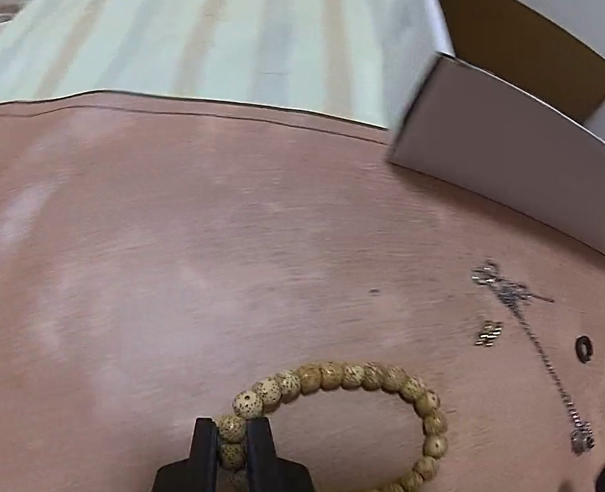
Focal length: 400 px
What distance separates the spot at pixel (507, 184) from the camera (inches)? The depth is 7 in.
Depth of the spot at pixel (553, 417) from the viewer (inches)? Looks like 6 in.
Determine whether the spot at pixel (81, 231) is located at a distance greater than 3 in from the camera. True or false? true
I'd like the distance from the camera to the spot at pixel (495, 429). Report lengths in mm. 147 mm from the camera.
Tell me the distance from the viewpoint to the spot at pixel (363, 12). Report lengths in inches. About 10 in.
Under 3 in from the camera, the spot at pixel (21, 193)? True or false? false
